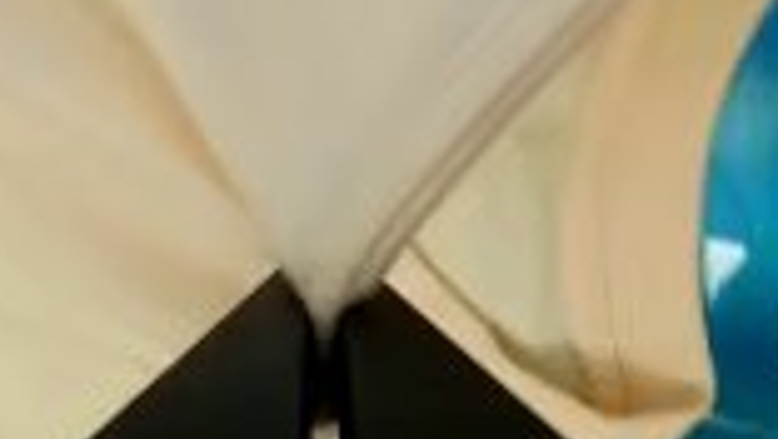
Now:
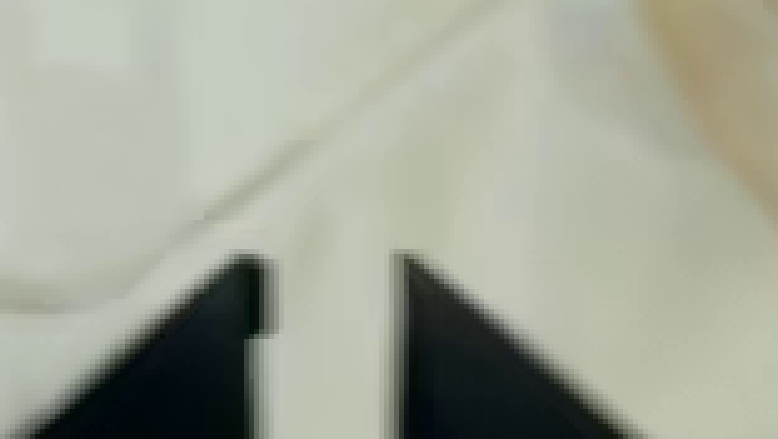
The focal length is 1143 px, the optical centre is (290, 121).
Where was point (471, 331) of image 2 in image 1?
on the gripper
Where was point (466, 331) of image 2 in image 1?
on the gripper
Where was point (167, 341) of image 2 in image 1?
on the gripper
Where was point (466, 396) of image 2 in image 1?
on the gripper
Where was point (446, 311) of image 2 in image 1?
on the gripper
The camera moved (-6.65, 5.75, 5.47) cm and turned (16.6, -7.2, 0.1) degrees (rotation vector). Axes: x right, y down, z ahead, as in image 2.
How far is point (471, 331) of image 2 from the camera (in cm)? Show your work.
Same point in image 1: it moves with the camera, so can't triangulate
Depth by eye ≈ 14.0 cm
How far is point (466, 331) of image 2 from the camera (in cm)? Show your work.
Same point in image 1: it moves with the camera, so can't triangulate
Depth by eye ≈ 14.0 cm
